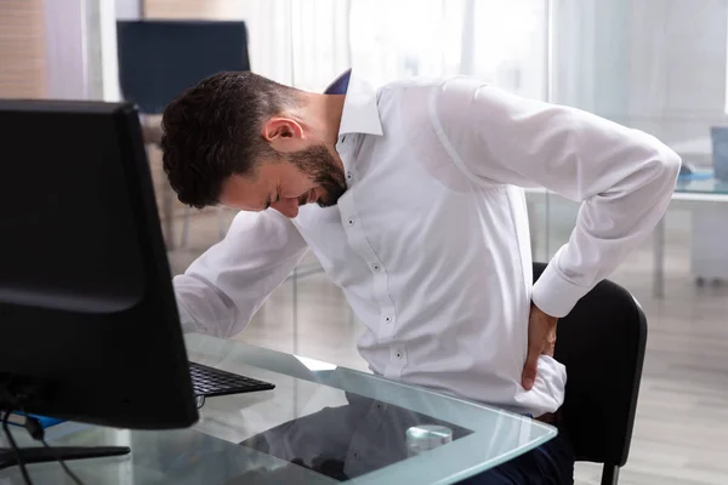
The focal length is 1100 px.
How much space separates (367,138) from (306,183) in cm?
16

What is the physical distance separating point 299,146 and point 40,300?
2.23 feet

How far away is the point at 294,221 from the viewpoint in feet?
6.79

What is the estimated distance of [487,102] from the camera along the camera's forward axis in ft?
5.80

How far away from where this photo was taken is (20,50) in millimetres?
4766

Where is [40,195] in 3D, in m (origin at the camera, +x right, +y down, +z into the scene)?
(-0.34, -0.05, 1.15)

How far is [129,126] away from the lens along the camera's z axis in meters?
1.05

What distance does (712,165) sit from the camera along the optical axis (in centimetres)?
358

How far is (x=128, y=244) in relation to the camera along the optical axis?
3.66ft

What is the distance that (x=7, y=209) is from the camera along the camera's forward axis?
1181 mm

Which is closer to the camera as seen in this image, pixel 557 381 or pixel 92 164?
pixel 92 164

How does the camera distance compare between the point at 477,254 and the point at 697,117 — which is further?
the point at 697,117

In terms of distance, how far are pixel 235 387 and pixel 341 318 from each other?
274 cm

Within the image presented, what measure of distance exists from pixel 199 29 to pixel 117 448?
3225 millimetres

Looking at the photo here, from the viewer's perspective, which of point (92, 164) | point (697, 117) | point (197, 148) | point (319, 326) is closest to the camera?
point (92, 164)

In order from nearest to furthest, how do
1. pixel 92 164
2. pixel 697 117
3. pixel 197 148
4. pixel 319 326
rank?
pixel 92 164
pixel 197 148
pixel 697 117
pixel 319 326

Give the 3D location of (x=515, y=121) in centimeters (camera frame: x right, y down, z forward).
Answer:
(24, -19, 174)

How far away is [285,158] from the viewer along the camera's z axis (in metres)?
1.77

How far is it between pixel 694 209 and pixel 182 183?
2.35 metres

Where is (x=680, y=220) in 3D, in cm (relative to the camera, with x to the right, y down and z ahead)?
(105, -7, 364)

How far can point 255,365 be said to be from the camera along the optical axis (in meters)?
1.79

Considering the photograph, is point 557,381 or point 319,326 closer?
point 557,381

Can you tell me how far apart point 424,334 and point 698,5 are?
209 cm
